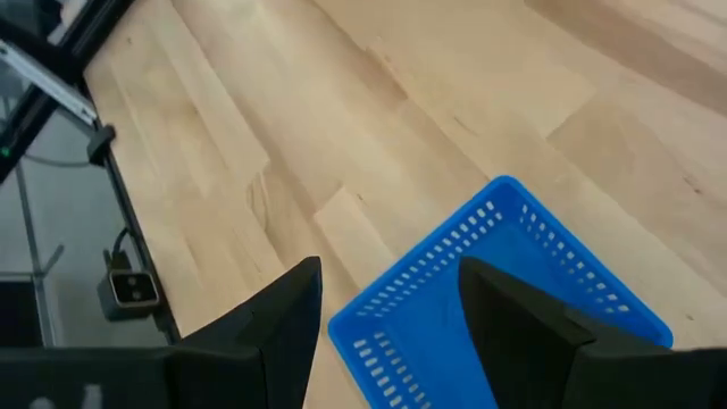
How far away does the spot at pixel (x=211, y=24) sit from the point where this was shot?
18.1 inches.
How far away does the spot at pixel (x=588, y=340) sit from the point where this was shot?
2.4 inches.
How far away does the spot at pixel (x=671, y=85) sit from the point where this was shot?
9.2 inches.
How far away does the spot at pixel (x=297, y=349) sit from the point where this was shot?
3.0 inches.
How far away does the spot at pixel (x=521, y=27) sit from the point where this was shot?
11.1 inches.
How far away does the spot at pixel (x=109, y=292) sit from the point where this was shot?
14.5 inches.
